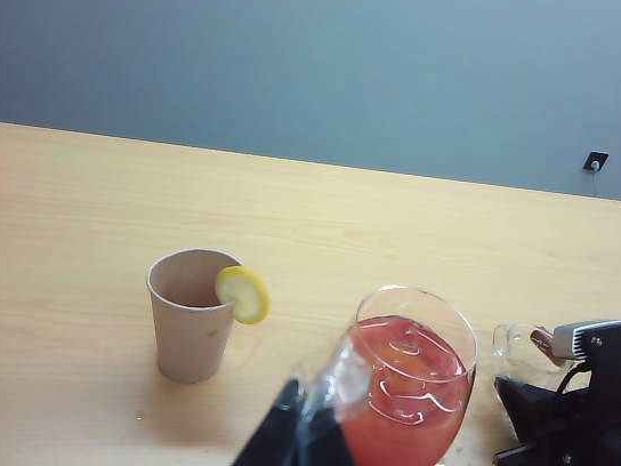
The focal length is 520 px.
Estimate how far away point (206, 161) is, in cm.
75.7
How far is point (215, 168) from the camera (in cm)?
74.7
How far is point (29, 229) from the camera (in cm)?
55.4
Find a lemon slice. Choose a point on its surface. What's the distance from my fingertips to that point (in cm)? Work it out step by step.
Where the fingertips would meet: at (303, 401), depth: about 9.5 cm
Lemon slice: at (239, 286), depth: about 39.5 cm
Forward = object depth - fingertip depth = 39.5 - 9.5 = 30.0 cm
Right of the fingertips: about -7.9 cm
Down from the fingertips: about 3.3 cm
Total distance = sqrt(forward^2 + right^2 + down^2) = sqrt(30.0^2 + (-7.9)^2 + 3.3^2) = 31.2 cm
